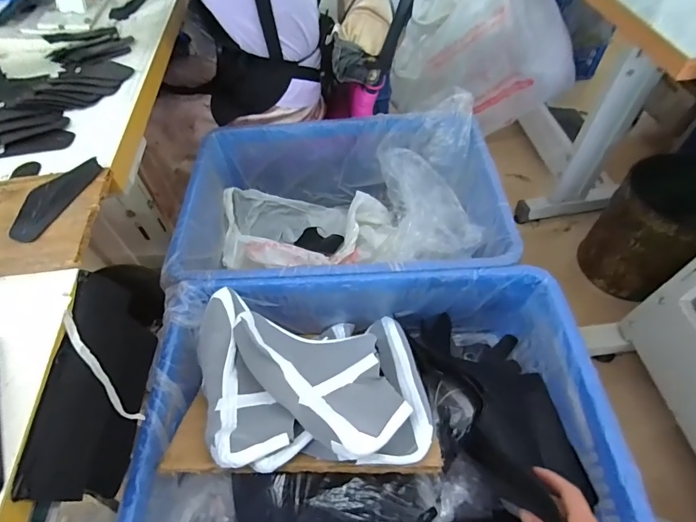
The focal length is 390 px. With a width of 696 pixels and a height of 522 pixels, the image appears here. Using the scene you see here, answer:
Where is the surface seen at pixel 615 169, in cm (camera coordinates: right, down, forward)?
(118.7, -41.0, 182.8)

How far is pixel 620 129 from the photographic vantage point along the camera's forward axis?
116.2 cm

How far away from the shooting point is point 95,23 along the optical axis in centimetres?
77.6

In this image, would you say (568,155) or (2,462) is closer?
(2,462)

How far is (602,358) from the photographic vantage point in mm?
1141

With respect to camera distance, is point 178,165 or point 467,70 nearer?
point 178,165

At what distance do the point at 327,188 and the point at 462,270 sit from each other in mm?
462

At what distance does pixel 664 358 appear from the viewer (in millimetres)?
920

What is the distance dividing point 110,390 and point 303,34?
0.743 metres

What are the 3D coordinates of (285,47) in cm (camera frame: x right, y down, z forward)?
(-13.2, -44.1, 80.3)

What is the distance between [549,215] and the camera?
4.598 ft

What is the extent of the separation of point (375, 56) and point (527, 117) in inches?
35.61

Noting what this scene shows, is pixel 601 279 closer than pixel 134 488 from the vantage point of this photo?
No

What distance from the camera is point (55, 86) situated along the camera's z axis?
2.099ft

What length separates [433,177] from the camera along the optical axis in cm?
83.2

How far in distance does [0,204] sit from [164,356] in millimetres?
291

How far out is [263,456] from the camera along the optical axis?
450 millimetres

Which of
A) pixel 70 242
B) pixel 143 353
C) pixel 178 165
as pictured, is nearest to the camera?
pixel 70 242

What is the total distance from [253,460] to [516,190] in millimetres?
1553

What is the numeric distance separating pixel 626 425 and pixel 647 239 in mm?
504

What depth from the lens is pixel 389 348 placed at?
0.616 m

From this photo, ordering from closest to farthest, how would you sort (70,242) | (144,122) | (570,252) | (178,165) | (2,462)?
1. (2,462)
2. (70,242)
3. (144,122)
4. (178,165)
5. (570,252)

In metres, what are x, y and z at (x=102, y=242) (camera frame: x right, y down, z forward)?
(-0.626, -0.046, 0.956)
